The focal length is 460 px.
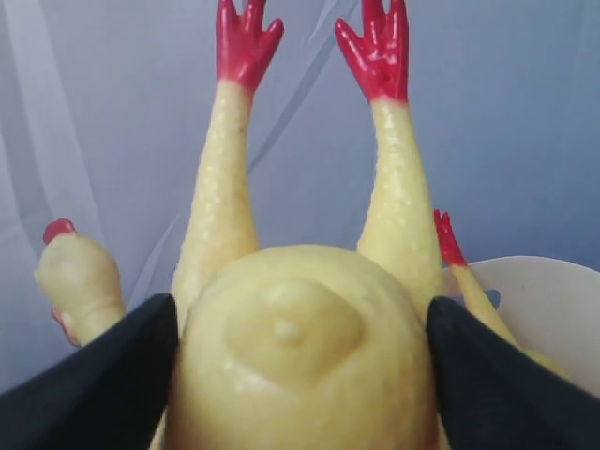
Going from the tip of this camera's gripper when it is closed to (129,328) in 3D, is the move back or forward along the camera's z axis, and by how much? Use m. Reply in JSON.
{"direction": "back", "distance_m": 0.025}

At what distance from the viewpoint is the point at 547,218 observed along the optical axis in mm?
590

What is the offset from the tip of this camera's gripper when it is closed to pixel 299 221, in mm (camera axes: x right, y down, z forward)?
(-1, -14, 340)

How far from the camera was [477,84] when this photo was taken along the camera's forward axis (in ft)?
1.57

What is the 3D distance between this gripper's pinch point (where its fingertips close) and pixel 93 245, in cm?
17.9

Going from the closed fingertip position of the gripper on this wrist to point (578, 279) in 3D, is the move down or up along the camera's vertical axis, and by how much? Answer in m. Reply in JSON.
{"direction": "down", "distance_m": 0.028}

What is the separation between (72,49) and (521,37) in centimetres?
42.2

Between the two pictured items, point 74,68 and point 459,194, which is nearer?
point 74,68

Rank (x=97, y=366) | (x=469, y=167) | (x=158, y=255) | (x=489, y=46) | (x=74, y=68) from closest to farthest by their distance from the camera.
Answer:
1. (x=97, y=366)
2. (x=74, y=68)
3. (x=158, y=255)
4. (x=489, y=46)
5. (x=469, y=167)

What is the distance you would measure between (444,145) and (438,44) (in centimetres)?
10.4

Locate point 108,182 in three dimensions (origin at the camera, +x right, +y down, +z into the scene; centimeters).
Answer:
(-15.4, -1.8, 37.6)

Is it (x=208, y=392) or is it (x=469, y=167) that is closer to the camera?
(x=208, y=392)

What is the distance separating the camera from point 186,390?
3.83 inches

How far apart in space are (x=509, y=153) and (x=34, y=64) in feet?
1.55

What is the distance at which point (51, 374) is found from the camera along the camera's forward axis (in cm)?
7.8

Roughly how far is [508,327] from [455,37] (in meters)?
0.27

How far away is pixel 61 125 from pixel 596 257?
68.3 centimetres

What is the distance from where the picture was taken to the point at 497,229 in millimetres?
564

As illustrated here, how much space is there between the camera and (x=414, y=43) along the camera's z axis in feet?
1.43

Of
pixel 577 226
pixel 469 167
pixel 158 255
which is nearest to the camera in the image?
pixel 158 255

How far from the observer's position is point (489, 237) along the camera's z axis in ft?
1.85

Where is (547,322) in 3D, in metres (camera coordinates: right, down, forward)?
(0.205, 0.098, 0.385)

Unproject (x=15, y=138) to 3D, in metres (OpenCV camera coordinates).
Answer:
(-0.206, -0.048, 0.339)

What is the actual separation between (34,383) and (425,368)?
7.9 centimetres

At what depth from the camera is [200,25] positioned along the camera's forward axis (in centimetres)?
35.8

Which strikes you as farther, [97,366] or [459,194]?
[459,194]

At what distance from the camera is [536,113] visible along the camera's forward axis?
0.52 meters
